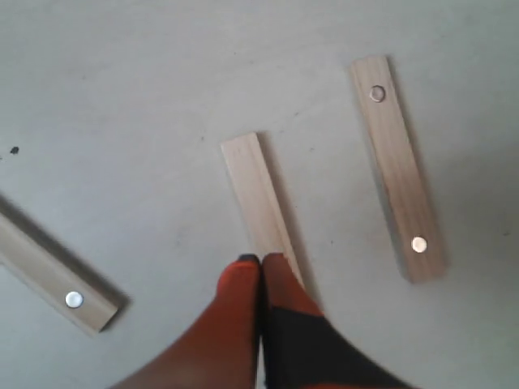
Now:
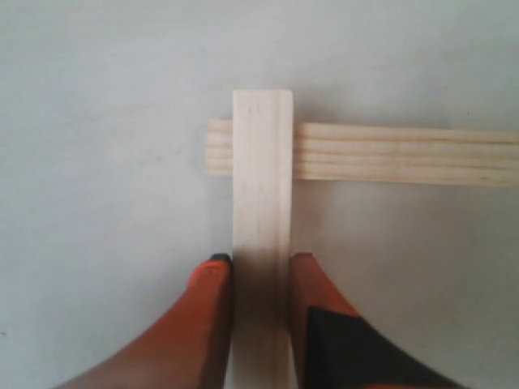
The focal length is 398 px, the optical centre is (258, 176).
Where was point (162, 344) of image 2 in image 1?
on the gripper
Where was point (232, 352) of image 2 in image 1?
on the gripper
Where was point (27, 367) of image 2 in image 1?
[285, 12]
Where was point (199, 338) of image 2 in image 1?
on the gripper
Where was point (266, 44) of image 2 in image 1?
out of view
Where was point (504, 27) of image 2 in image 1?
out of view
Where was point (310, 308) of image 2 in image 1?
on the gripper
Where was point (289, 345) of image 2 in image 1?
on the gripper
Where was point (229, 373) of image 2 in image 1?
on the gripper
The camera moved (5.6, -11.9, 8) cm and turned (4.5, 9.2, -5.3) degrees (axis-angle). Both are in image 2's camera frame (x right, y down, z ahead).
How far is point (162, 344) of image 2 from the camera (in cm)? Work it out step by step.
In image 1: it moves with the camera, so can't triangulate
Estimated depth ≈ 7.0 cm
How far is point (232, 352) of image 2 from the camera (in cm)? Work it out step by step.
In image 1: it moves with the camera, so can't triangulate
Estimated depth ≈ 6.9 cm
